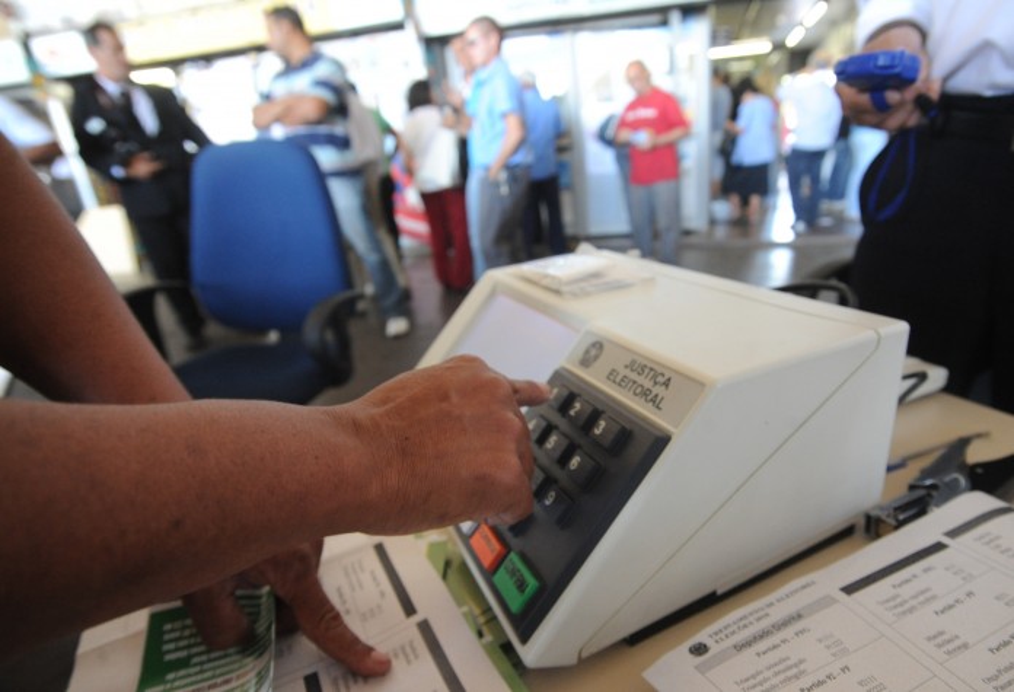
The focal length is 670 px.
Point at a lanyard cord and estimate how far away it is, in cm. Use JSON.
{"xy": [909, 165], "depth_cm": 104.7}
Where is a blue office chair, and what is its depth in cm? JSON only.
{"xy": [264, 276], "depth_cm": 160.1}
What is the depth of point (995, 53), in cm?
93.8
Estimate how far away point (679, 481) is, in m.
0.586
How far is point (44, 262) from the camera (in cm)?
71.2
